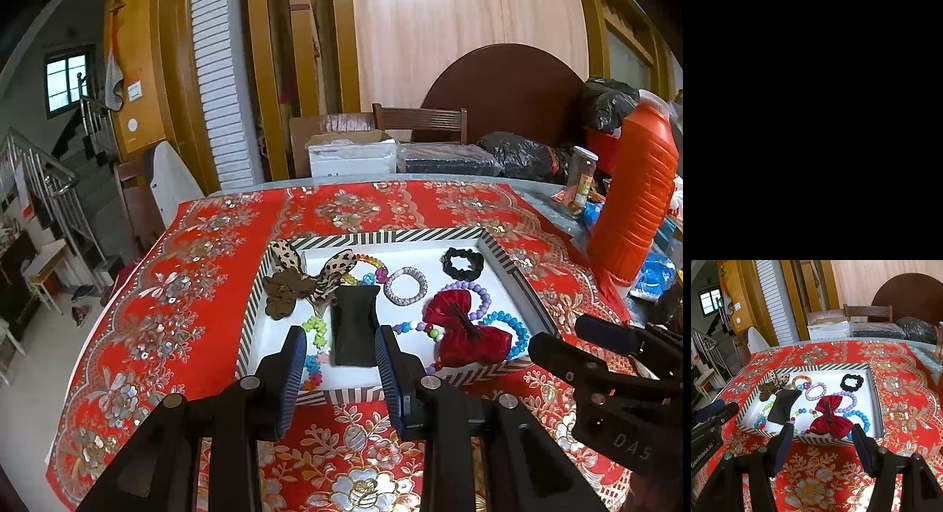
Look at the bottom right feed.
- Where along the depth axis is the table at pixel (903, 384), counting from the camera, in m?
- 0.284 m
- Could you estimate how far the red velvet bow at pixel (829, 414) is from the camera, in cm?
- 23.5 cm
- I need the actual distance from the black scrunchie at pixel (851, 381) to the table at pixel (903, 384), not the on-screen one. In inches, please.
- 6.0 in
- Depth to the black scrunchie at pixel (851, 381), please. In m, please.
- 0.333 m
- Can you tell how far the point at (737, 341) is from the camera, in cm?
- 116.6 cm
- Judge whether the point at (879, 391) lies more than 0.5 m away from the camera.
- no
